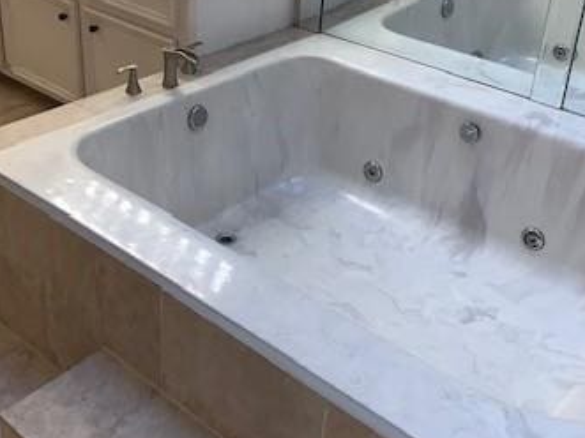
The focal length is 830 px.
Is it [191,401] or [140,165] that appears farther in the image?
[140,165]

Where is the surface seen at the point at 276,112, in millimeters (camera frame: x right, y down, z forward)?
(-51, -339, 2635)

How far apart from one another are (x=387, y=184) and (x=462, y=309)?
1.77 ft

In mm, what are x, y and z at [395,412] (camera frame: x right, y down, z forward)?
(164, 313, 1422)

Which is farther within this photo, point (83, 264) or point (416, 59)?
point (416, 59)

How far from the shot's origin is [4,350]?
7.08 feet

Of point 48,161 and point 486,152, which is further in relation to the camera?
point 486,152

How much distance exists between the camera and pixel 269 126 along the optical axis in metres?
2.62

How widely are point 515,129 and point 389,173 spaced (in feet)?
1.40

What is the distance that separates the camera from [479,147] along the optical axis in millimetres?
2436

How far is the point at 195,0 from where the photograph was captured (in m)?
2.57

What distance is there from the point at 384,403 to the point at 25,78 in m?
2.47

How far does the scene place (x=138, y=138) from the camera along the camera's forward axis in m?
2.23

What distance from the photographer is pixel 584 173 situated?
2.28m

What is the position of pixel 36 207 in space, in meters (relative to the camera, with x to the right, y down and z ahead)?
(-0.59, -0.02, 1.87)

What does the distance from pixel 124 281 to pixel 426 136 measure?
1.15 meters

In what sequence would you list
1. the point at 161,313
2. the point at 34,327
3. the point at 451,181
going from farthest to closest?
1. the point at 451,181
2. the point at 34,327
3. the point at 161,313

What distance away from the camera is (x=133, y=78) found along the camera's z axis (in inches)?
90.8

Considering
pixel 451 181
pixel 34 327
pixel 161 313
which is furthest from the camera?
pixel 451 181

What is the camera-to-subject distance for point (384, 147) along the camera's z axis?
2612mm

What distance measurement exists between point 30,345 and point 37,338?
2.4 inches

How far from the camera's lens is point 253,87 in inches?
100

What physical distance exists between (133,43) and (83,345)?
1275 mm
